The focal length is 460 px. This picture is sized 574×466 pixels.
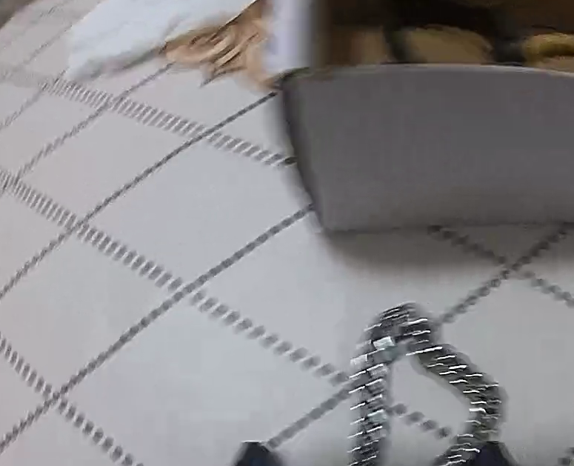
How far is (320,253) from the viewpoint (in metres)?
0.148

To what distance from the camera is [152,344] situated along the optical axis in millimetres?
144

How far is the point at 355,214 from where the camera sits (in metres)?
0.142

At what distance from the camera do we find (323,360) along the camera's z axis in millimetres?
131

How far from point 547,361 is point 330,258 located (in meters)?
0.076

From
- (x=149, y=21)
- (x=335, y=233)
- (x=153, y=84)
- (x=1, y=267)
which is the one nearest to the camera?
(x=335, y=233)

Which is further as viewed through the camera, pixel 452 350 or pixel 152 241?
pixel 152 241

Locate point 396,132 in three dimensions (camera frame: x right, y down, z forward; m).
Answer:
(0.025, -0.025, 0.106)

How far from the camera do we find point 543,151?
107mm

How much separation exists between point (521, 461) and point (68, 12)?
1.210 ft

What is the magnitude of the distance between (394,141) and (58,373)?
5.36 inches

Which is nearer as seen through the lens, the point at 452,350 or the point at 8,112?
the point at 452,350

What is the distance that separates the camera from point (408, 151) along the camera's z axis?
11.2cm

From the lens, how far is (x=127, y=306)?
0.502ft

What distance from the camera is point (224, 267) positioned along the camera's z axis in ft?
0.500

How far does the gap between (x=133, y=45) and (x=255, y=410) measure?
195 millimetres

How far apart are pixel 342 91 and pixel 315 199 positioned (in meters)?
0.046

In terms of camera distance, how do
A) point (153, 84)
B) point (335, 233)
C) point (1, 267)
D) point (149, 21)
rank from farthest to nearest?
1. point (149, 21)
2. point (153, 84)
3. point (1, 267)
4. point (335, 233)

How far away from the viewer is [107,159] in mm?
189

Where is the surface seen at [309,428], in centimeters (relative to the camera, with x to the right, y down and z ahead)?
(0.5, 5.6, 12.2)

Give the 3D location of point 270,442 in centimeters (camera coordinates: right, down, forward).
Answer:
(-0.6, 6.0, 12.2)

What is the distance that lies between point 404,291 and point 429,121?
58mm

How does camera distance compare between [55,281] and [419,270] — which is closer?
[419,270]
